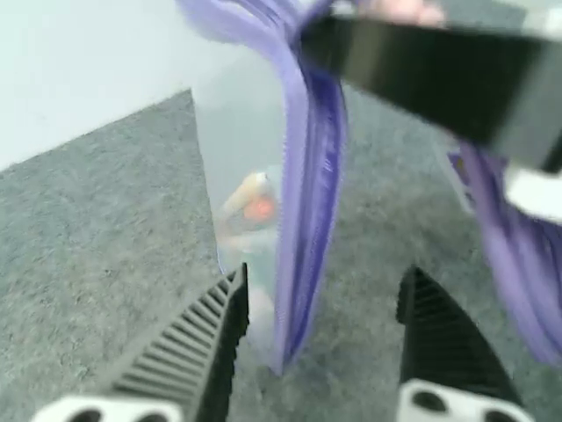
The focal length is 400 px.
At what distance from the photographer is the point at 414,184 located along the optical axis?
368 millimetres

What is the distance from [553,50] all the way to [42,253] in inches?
15.15

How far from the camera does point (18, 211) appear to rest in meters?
0.388

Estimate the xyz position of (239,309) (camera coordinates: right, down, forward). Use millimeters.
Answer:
(-12, 29, 118)

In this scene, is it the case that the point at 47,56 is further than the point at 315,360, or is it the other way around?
the point at 47,56

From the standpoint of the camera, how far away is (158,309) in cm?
30.2

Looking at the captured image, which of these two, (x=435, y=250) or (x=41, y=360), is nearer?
(x=41, y=360)

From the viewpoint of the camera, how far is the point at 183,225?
0.358 m

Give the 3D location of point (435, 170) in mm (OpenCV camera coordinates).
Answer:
(149, -38, 377)

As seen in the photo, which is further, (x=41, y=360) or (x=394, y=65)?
(x=41, y=360)

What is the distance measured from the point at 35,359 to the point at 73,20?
1.062 feet

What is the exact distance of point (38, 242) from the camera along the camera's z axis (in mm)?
359

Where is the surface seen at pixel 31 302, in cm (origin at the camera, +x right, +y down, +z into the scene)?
(-19.6, 7.3, 31.5)

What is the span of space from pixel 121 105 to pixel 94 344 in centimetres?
30.0

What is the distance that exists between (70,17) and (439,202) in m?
0.402

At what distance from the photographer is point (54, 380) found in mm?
271

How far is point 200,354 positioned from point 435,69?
0.262 ft

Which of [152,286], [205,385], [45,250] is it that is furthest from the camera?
[45,250]

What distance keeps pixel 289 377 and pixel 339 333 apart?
0.046m

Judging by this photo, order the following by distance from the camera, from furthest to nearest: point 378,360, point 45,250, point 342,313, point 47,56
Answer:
point 47,56 → point 45,250 → point 342,313 → point 378,360

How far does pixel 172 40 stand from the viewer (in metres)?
0.477

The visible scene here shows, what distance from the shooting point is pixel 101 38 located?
42.8cm

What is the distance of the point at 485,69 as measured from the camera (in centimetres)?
7.5
